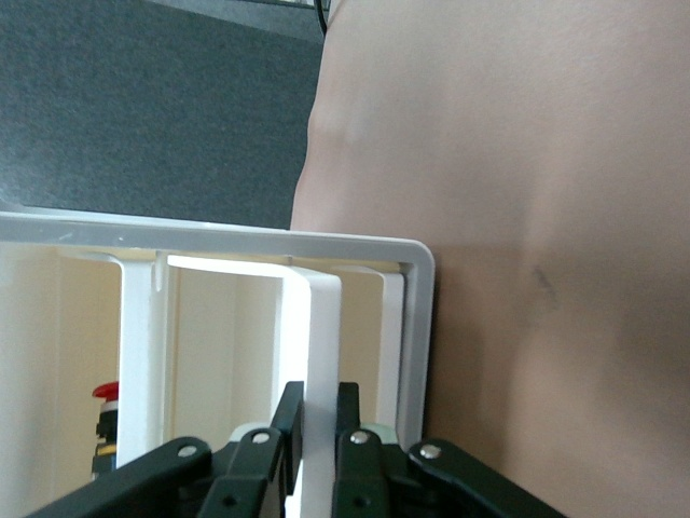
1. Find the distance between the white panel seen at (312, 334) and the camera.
It's roughly 0.144 meters from the lens.
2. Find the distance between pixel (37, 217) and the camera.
It's roughly 0.173 meters from the lens.
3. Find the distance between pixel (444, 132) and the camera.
It's roughly 0.248 meters from the lens.
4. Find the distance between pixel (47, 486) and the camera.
It's roughly 0.267 meters from the lens.
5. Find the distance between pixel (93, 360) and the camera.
It's roughly 0.284 meters from the lens.
